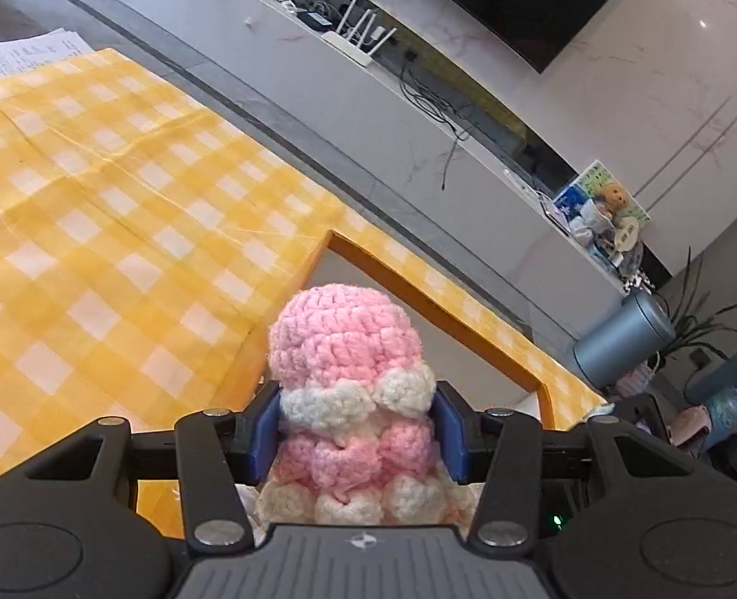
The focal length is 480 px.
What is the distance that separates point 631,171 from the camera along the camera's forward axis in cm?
174.3

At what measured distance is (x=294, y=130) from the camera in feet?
5.15

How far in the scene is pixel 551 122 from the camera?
1707 millimetres

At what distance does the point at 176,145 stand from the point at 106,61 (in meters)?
0.18

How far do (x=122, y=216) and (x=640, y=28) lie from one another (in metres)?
1.88

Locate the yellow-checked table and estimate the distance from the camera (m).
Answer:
(38, 247), 0.282 m

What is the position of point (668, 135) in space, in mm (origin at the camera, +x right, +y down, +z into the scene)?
(1232, -654, 1615)

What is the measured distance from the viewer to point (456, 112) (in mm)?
1768

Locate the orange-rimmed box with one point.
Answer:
[497,338]

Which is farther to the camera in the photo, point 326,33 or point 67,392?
point 326,33

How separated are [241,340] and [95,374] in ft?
0.39

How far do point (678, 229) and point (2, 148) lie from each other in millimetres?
2292

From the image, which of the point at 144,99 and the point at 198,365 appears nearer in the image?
the point at 198,365

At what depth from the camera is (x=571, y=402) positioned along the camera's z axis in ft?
2.08

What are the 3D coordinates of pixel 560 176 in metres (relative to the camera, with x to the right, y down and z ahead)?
(0.788, -0.498, 1.829)

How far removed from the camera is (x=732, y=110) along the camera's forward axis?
1475mm

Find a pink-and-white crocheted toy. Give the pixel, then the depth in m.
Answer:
(348, 364), 0.123 m

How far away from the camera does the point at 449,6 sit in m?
1.52

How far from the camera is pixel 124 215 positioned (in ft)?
1.16
